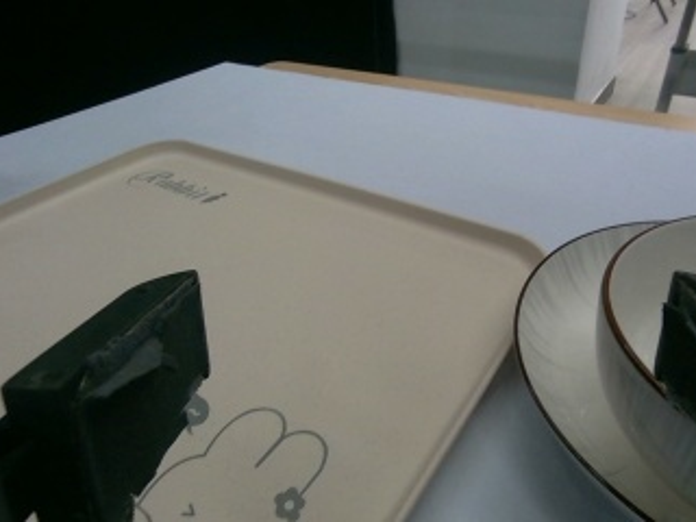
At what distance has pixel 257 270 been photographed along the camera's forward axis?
0.942ft

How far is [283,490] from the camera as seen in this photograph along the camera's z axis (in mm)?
177

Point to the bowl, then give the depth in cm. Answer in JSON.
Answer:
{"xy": [640, 299], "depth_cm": 16.0}

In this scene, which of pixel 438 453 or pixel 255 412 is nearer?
pixel 438 453

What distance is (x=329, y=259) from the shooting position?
0.944 ft

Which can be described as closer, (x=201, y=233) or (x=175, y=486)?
(x=175, y=486)

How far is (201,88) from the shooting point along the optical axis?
60.4 centimetres

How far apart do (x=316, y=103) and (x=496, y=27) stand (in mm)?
1256

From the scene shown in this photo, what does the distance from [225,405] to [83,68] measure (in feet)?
3.230

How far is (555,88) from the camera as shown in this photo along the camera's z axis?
153.2 centimetres

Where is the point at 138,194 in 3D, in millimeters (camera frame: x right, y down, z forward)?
(-164, -52, 385)

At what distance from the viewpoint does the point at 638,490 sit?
0.140 metres

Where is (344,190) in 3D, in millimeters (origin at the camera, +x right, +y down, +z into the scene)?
(-2, -50, 338)

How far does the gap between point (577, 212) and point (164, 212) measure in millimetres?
293

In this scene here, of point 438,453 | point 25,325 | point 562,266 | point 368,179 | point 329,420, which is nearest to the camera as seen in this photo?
point 438,453

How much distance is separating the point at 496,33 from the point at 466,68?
15.3cm

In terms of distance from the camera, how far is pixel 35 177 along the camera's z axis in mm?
436

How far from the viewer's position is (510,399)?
0.647ft
